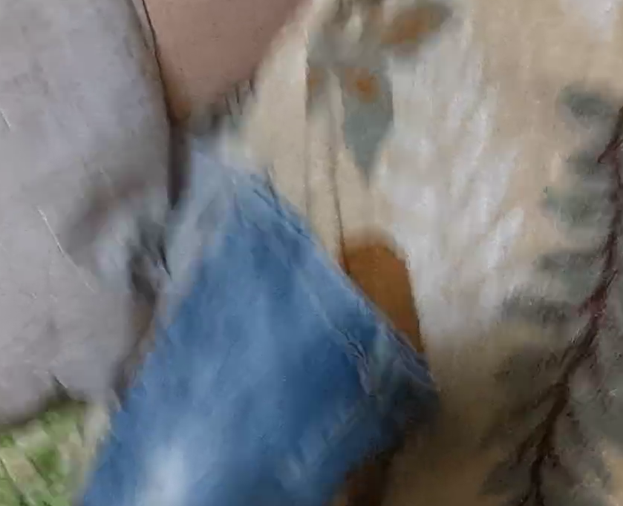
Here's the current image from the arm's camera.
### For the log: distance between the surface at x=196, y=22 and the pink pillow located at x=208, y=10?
They're about 14 millimetres apart.

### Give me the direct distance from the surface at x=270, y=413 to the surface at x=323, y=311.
Around 53 millimetres.

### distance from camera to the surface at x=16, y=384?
Approximately 279 millimetres.

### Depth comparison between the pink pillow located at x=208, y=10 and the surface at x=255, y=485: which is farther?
That's the pink pillow located at x=208, y=10.

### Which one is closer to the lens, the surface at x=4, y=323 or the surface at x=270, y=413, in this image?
It's the surface at x=270, y=413.

